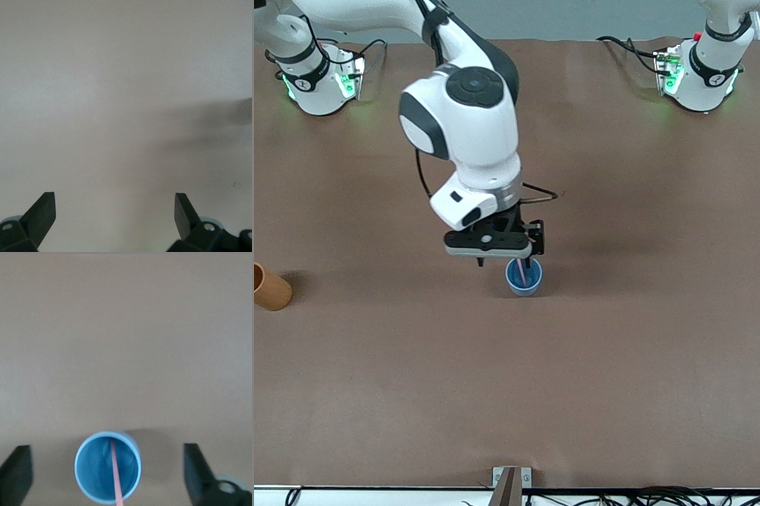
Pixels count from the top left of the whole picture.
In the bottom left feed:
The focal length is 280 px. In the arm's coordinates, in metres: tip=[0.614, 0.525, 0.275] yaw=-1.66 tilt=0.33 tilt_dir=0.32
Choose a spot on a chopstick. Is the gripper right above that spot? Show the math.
Chopstick: pixel (116, 482)
Going straight down, the gripper lands at: (142, 421)
Error right in the picture ≈ -0.026 m
Error up in the picture ≈ -0.066 m
Picture right, in the arm's axes = (cos(yaw), sin(yaw)) = (cos(-1.66), sin(-1.66)) = (-0.089, -0.996)
Picture up, in the arm's axes = (-sin(yaw), cos(yaw)) = (0.996, -0.089)
Move = error right × picture right + error up × picture up = -0.026 × (-0.089, -0.996) + (-0.066) × (0.996, -0.089) = (-0.063, 0.032) m
Target = tip + move = (0.614, 0.525) + (-0.063, 0.032) = (0.551, 0.557) m
Distance to move = √((-0.063)² + 0.032²) = 0.071 m
Lined up (within 0.02 m)? 0.071 ≥ 0.02, so no
